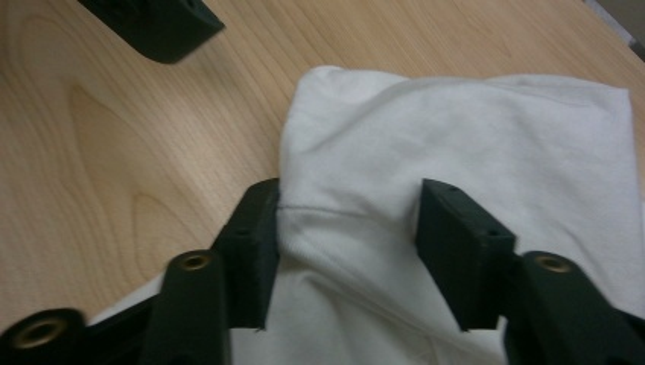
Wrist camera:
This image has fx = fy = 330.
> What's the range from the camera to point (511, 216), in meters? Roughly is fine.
0.09 meters.
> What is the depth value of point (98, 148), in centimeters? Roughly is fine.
13 centimeters.
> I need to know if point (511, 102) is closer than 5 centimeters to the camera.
No.
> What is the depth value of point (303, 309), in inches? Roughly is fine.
4 inches.
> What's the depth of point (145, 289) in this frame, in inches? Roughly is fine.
5 inches.
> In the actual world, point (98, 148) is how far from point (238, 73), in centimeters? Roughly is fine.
7 centimeters.
